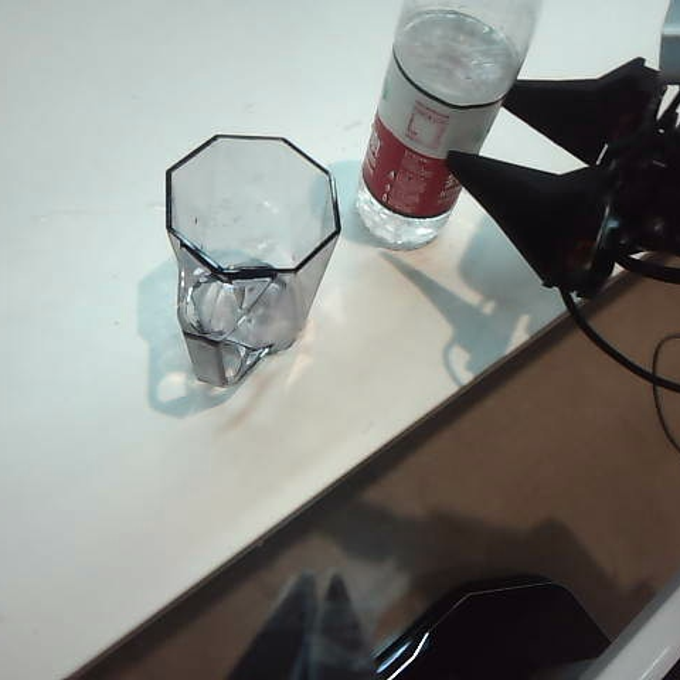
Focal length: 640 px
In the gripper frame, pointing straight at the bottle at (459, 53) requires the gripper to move up.
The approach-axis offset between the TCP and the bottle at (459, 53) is 265 millimetres.
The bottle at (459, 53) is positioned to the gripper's right.
